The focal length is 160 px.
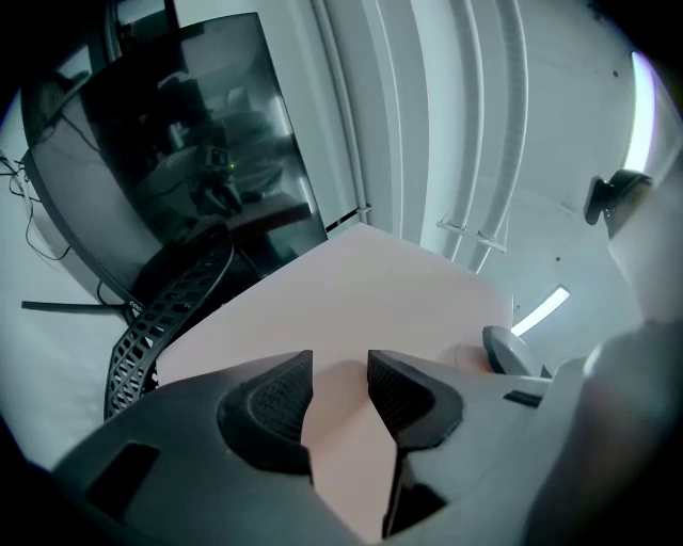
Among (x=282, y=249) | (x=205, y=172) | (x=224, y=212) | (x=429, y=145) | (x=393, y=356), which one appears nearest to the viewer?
(x=393, y=356)

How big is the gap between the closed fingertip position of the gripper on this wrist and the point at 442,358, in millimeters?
77

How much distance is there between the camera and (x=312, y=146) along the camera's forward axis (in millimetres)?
610

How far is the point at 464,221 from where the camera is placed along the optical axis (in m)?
0.793

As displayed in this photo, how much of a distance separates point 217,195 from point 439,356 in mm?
309

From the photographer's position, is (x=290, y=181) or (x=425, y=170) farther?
(x=425, y=170)

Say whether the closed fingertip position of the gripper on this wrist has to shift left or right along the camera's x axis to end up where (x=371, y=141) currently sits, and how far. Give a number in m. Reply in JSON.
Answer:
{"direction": "right", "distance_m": 0.131}

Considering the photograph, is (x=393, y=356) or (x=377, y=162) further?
(x=377, y=162)

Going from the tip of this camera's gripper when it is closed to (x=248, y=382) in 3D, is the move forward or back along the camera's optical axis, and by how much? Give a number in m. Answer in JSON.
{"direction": "back", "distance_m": 0.054}

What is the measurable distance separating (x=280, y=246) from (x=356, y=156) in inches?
29.91

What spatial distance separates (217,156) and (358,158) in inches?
31.47

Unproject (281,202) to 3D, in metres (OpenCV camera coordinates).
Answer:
(-0.101, -0.112, 0.239)

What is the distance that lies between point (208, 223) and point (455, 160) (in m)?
0.995

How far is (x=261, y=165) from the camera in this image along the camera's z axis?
0.191 meters

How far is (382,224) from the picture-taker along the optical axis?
1005mm

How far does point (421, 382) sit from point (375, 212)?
1.026 metres

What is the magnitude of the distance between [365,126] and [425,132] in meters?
0.308

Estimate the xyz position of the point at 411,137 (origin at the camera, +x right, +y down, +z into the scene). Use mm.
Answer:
(356, -710, 668)

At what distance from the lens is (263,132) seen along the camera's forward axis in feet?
0.546

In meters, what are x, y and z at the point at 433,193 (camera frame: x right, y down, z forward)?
(0.528, -0.458, 0.823)

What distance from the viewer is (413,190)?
0.884 m

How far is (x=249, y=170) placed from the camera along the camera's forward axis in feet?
0.600

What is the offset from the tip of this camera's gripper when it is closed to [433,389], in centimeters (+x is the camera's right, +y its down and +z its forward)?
(3.0, -0.3, -5.6)

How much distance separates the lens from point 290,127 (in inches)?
7.26

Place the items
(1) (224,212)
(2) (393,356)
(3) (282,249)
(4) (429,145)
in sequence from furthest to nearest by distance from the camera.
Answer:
(4) (429,145), (3) (282,249), (1) (224,212), (2) (393,356)

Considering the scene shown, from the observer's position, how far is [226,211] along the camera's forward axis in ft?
0.623
